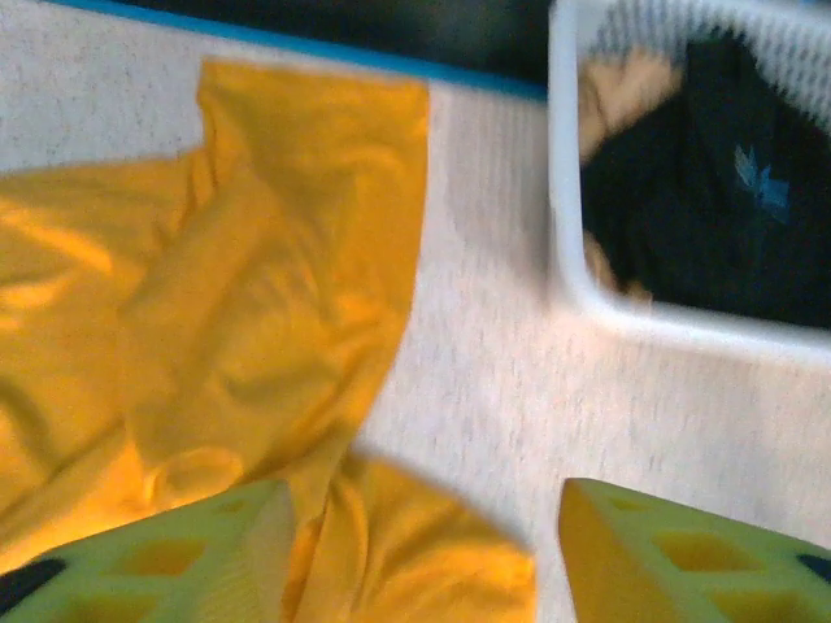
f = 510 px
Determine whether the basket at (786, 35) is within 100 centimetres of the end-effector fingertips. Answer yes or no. yes
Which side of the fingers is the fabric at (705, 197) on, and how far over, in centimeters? 17.9 centimetres to the right
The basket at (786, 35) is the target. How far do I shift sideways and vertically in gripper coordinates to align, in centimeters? 26.2 centimetres to the right; 9.3 centimetres up
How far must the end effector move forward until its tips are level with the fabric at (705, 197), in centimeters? 25.0 centimetres
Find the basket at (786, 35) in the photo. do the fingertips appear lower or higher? lower
